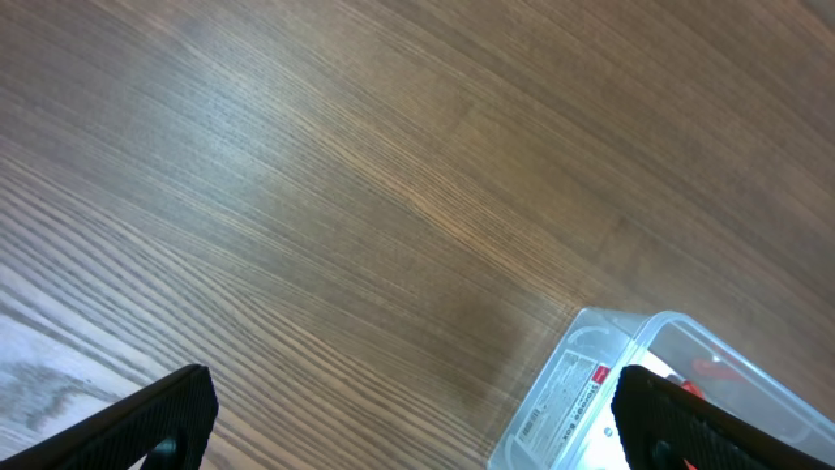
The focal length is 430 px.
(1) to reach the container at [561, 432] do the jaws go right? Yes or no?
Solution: yes
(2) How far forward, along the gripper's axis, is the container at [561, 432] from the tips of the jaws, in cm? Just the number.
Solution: 11.8
